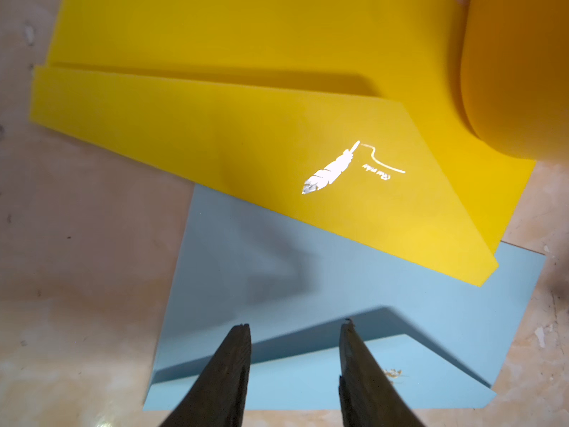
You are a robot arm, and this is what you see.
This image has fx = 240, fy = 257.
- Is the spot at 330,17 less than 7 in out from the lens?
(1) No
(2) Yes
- (2)
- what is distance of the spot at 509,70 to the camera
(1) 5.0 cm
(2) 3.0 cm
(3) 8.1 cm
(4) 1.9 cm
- (3)
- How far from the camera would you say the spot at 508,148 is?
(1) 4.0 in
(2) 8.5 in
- (1)
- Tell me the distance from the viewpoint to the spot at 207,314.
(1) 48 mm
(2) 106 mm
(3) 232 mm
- (2)
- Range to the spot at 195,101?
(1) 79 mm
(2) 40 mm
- (1)
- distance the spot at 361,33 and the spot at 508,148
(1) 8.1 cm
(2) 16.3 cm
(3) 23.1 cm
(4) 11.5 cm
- (1)
